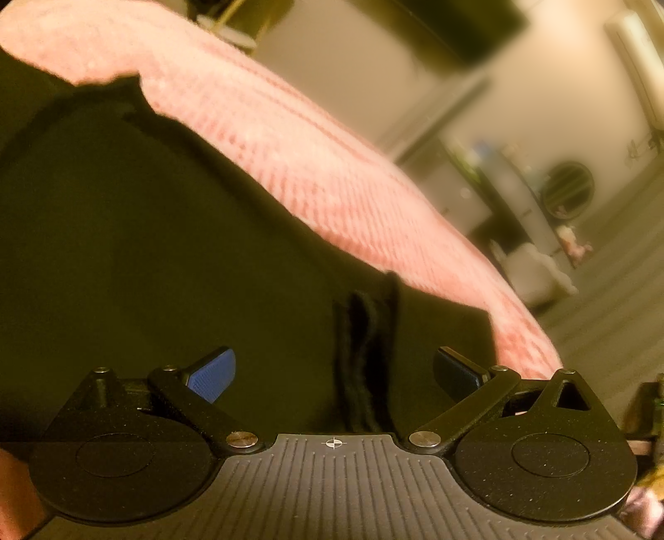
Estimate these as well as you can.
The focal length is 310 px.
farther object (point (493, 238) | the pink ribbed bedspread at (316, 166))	point (493, 238)
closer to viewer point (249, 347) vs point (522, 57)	point (249, 347)
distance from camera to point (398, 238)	0.392 metres
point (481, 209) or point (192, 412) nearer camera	point (192, 412)
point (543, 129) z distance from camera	1.420 metres
